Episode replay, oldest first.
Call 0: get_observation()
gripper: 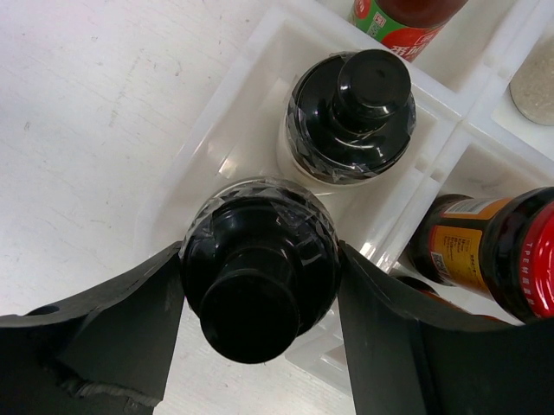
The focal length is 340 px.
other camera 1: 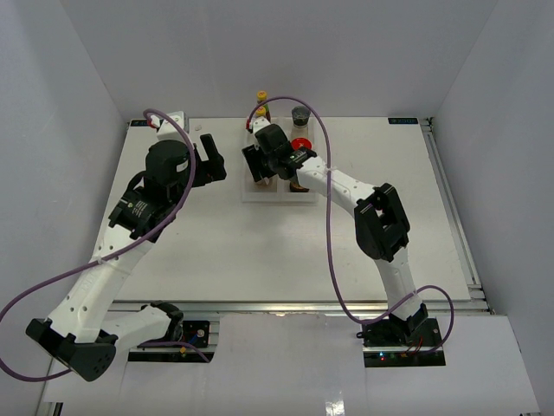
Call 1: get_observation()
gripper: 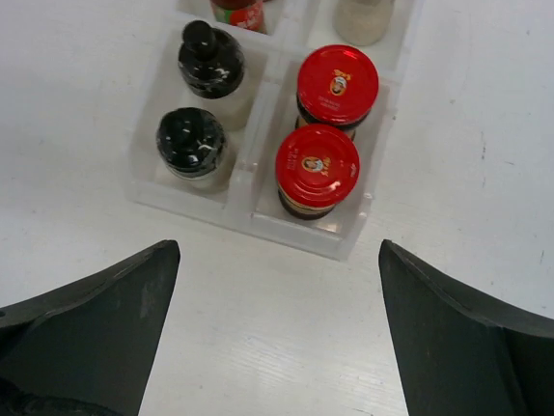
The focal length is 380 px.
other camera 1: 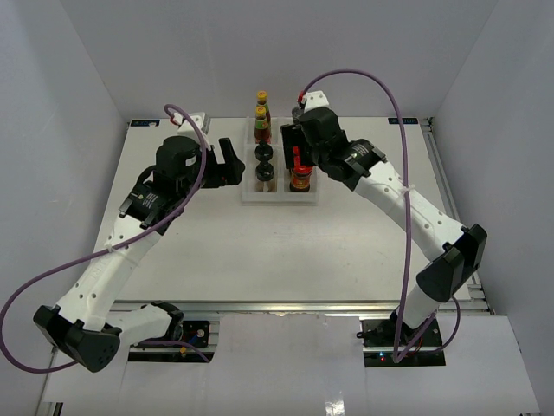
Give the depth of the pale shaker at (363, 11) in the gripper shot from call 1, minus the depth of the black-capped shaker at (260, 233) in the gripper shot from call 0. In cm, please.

27.8 centimeters.

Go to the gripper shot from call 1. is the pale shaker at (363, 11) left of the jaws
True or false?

False.

